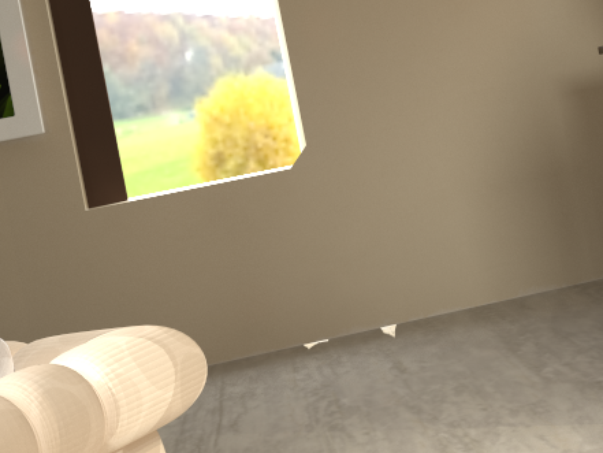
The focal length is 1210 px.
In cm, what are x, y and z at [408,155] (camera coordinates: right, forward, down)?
(38, 428, -25)

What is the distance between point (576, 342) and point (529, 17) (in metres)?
1.35

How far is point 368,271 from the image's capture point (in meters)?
4.30

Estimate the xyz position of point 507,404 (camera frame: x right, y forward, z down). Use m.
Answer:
(0.50, 2.98, 0.43)

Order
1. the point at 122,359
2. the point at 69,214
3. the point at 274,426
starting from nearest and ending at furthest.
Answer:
the point at 122,359 → the point at 274,426 → the point at 69,214

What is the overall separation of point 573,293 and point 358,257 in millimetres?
753

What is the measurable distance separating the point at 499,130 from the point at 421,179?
333 millimetres

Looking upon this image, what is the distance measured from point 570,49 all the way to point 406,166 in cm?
73

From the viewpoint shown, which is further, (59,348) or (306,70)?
(306,70)

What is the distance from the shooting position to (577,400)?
2887 millimetres

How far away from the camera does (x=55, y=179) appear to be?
4.19 metres

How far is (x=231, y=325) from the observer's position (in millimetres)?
4273

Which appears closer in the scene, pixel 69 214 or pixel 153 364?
pixel 153 364

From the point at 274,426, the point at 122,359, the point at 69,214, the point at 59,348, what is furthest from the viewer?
the point at 69,214

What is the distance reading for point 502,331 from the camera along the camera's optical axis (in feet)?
12.5

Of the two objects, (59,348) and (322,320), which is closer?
(59,348)

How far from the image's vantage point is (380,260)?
430cm

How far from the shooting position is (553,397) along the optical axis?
2955 millimetres

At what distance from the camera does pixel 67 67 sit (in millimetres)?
4272

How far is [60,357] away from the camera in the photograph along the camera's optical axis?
148 centimetres

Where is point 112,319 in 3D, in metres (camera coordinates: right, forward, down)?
(-0.64, 4.24, 0.31)

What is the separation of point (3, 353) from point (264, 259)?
2.80 meters

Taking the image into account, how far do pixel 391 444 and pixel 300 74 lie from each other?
1.73 meters
